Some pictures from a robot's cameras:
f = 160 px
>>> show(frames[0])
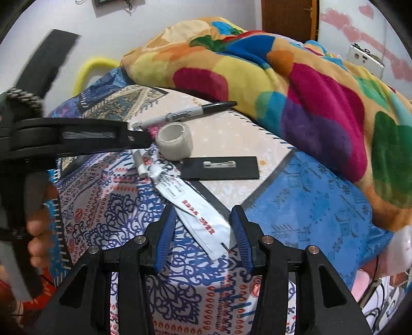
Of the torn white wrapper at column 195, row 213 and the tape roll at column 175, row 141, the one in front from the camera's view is the torn white wrapper.
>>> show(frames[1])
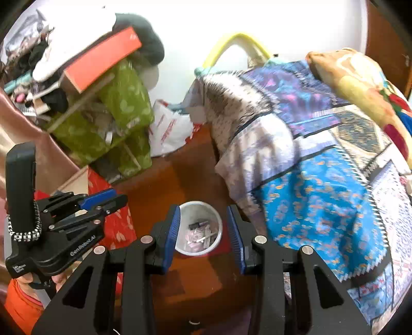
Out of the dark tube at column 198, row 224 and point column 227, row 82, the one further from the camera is the dark tube at column 198, row 224.
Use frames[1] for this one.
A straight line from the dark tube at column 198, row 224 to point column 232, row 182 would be 36.4 centimetres long.
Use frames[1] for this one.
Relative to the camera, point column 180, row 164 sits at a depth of 87.9 centimetres.
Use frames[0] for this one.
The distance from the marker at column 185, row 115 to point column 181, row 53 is 21.3 centimetres.
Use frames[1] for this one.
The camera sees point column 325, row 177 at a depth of 20.8 centimetres.
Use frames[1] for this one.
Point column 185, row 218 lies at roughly 60.1 centimetres from the camera.
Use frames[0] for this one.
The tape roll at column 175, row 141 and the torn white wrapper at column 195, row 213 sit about 6.9 centimetres from each other.
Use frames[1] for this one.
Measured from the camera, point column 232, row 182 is 35.4 centimetres away.
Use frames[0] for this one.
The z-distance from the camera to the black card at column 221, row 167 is 14.9 centimetres.
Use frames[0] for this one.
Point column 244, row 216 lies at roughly 10.1 centimetres from the camera.
